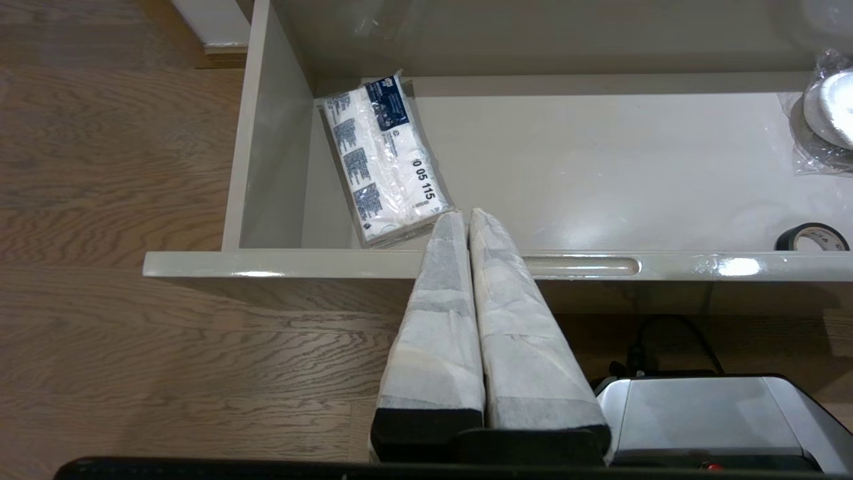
Judging by the image, how wide do you think the plastic wrap at pixel (398,202) is? Roughly is fine. Reply in plain English.
Edge to edge, the plastic wrap at pixel (398,202) spans 0.10 m.

Determine the length of the plastic wrap at pixel (398,202). Roughly is fine. Reply in plain English.
The span of the plastic wrap at pixel (398,202) along its longest direction is 0.20 m.

camera to the plastic wrap at pixel (398,202) distance pls
Roughly is fine. Reply in plain English.
The plastic wrap at pixel (398,202) appears at a camera distance of 0.49 m.

